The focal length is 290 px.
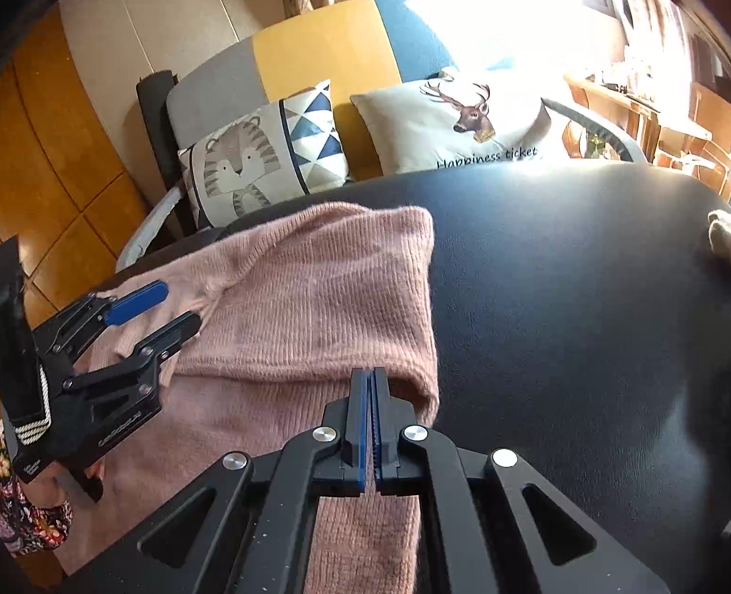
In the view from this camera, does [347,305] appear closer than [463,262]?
Yes

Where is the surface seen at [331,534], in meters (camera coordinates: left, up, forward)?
(0.016, -0.109, 0.098)

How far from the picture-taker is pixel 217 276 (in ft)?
0.733

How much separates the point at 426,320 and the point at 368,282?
0.046m

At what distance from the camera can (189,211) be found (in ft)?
2.915

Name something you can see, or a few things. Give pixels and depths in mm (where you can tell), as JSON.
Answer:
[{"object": "pink knit sweater", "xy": [322, 317], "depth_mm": 182}, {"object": "beige garment", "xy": [726, 233]}, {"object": "black table", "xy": [580, 294], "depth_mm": 165}, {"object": "floral sleeve", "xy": [22, 519]}]

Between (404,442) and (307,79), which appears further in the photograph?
(307,79)

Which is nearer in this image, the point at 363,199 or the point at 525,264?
the point at 525,264

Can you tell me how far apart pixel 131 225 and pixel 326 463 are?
4.979ft

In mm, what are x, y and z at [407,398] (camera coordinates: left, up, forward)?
(-22, -52, 141)

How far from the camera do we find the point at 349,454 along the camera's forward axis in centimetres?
7.2

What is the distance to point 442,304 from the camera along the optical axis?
190mm

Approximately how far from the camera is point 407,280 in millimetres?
180

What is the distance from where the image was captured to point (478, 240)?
221 mm

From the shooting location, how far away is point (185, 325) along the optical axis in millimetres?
162

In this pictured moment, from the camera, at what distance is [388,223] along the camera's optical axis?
0.716 feet

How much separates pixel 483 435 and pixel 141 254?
0.823m

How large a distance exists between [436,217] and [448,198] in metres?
0.036
